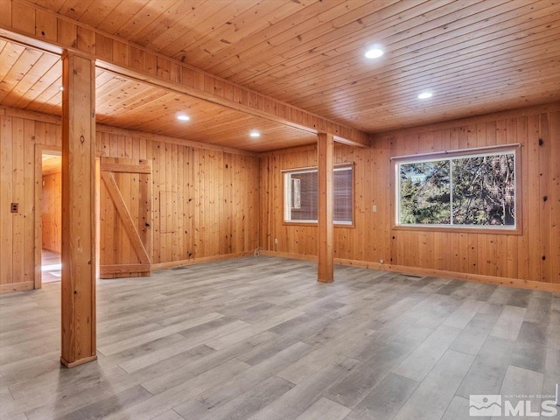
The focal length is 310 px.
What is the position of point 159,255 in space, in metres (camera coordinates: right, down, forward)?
(-2.47, 0.94, 6.41)

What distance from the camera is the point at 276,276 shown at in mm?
5605

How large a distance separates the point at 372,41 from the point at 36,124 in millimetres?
5141

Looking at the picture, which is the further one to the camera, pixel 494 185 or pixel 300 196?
pixel 300 196

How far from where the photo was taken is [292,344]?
9.20 ft

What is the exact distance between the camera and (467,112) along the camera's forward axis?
4.98 metres

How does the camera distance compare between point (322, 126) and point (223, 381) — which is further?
point (322, 126)

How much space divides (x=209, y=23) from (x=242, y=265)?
4983mm

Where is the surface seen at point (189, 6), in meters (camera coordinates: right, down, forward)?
(-0.69, -1.55, 2.38)

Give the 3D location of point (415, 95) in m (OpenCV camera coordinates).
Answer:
(1.84, -1.56, 4.25)

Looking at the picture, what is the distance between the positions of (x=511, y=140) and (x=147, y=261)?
6.50 meters

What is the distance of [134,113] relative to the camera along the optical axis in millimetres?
4961

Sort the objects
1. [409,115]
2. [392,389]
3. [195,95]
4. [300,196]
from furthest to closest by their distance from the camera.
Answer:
[300,196] > [409,115] > [195,95] > [392,389]

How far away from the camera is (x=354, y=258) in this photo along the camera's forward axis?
264 inches

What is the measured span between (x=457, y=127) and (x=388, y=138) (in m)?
1.24

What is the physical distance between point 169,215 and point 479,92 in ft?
19.0

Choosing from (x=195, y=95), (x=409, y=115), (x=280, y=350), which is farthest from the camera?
(x=409, y=115)

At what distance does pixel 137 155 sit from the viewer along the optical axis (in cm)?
612

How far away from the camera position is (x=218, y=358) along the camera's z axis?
8.32 feet

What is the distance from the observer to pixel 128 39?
2844 mm

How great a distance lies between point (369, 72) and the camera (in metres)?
3.53

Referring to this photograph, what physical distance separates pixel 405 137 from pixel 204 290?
4609 mm

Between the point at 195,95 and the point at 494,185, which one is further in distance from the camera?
the point at 494,185
